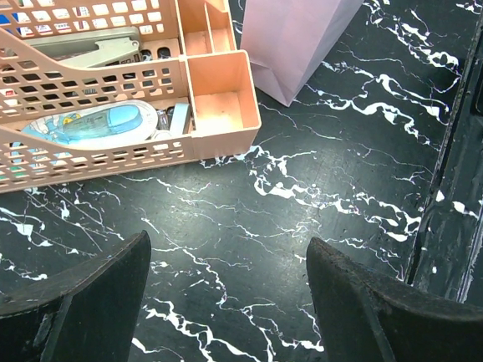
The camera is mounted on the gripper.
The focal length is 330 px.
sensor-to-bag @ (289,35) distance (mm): 307
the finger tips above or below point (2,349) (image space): above
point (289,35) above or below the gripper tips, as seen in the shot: above
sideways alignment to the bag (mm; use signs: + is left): -56
